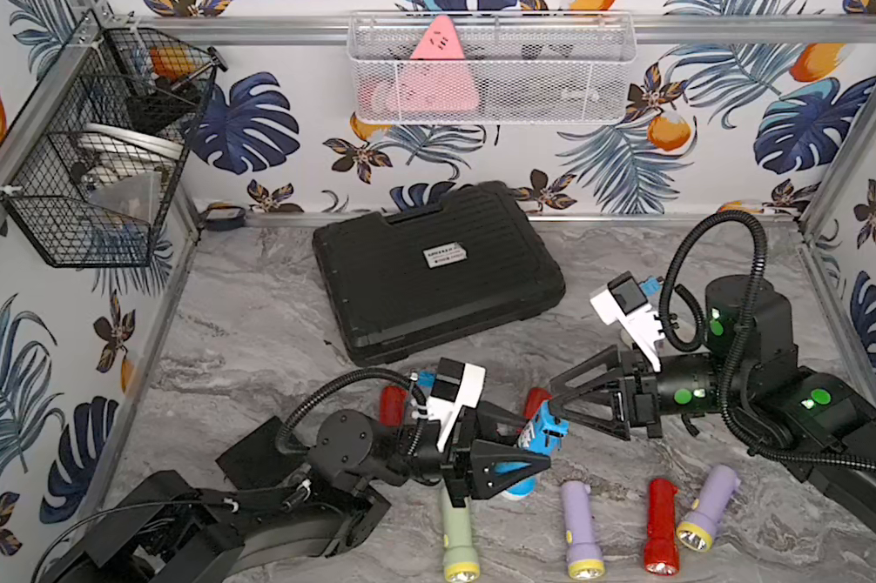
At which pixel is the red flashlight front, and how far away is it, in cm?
(663, 557), 82.0 cm
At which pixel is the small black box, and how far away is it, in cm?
(238, 462), 89.7 cm
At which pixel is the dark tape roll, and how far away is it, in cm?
(225, 217), 123.1 cm
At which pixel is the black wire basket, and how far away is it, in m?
(85, 177), 0.853 m
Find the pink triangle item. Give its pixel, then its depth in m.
(437, 79), 0.912 m
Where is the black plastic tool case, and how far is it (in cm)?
(403, 279), 106.8 cm
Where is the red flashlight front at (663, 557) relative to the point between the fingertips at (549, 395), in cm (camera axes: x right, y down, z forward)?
16.3, 23.0, 16.4
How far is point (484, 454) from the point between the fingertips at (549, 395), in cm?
9.0
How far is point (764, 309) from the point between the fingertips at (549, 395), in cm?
21.9
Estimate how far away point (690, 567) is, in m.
0.846
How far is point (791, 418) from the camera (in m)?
0.527
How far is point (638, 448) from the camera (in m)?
0.951
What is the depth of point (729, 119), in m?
1.109
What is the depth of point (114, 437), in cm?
101.1
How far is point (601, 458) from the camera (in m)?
0.940
